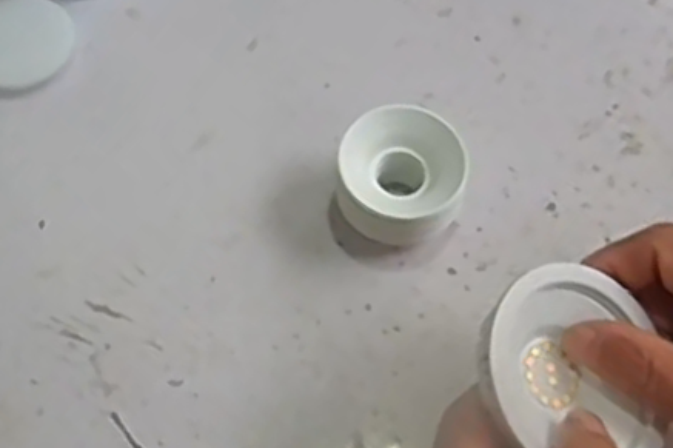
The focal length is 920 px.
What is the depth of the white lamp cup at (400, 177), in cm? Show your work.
Edge pixels: (402, 104), (403, 249)
Physical size ≈ 6.7 cm
Size in the image = √((403 − 402)² + (249 − 104)²) = 145 px
Distance from the camera = focal length × physical size ÷ size in the image = 920 × 6.7 ÷ 145 = 42.5 cm
